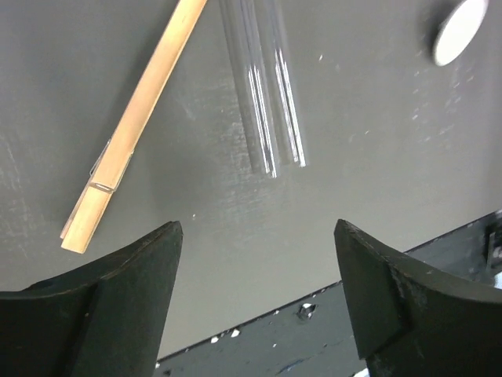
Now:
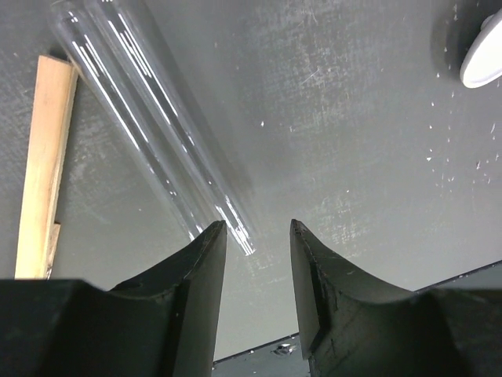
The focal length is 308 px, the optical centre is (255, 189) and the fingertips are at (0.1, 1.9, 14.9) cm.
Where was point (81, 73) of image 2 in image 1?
out of view
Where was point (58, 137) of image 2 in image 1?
[193, 18]
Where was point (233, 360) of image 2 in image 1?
[258, 323]
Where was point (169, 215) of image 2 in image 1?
[246, 125]
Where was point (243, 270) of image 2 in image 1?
[287, 198]
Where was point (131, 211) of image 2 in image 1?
[214, 111]
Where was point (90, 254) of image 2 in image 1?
[167, 150]
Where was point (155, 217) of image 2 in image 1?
[232, 122]
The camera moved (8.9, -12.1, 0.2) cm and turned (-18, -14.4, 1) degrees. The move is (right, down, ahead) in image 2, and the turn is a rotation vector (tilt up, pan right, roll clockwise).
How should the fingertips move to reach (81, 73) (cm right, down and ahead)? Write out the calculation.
Same point in image 1: out of view, so can't triangulate
Estimated depth ≈ 13.1 cm
Right of the camera = (x - centre x) · depth / focal length = (81 - 255) · 13.1 / 308 = -7.4 cm
Down from the camera = (y - centre y) · depth / focal length = (73 - 189) · 13.1 / 308 = -4.9 cm
From the fingertips = (right, down, depth) - fingertips = (-7.4, -4.9, 13.1) - (0.1, 1.9, 14.9) = (-7.5, -6.8, -1.8) cm
Would the fingertips close on that exact spot? no
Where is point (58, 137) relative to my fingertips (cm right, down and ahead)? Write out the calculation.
Same point in image 1: (193, 18)
Lens distortion: small
Without the rotation = (193, 18) rotated by (18, 14.4, -1) degrees = (261, -134)
Disparity in y = -134 - 137 = -271 px
Pixels from centre = -134 - 189 = -323 px
Depth = (focal length · move down - pixels from centre · move ahead) / disparity = (308 · (-12.1) - (-323) · 0.2) / (-271) = (-3726.8 - (-64.6)) / (-271) = -3662.2 / (-271) = 13.5 cm
Right of the camera = (x - centre x) · depth / focal length = (58 - 255) · 13.5 / 308 = -8.6 cm
Down from the camera = (y - centre y) · depth / focal length = (137 - 189) · 13.5 / 308 = -2.3 cm
From the fingertips = (right, down, depth) - fingertips = (-8.6, -2.3, 13.5) - (0.1, 1.9, 14.9) = (-8.7, -4.2, -1.4) cm
Would the fingertips close on that exact spot? no
